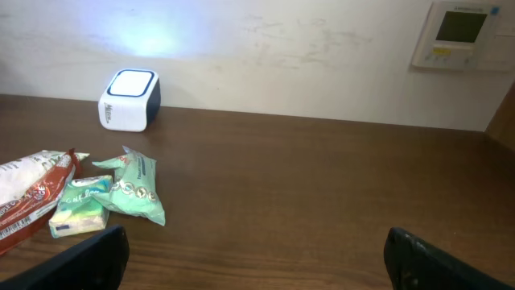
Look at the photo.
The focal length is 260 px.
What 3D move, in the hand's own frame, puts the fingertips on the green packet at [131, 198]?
left: 14.3 cm / down: 11.0 cm / forward: 17.3 cm
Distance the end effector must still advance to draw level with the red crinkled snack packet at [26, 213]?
14.6 cm
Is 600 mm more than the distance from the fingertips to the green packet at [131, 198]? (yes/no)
yes
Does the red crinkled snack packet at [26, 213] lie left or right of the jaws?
left
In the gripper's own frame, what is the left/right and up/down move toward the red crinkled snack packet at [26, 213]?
left: 24.5 cm / down: 11.1 cm
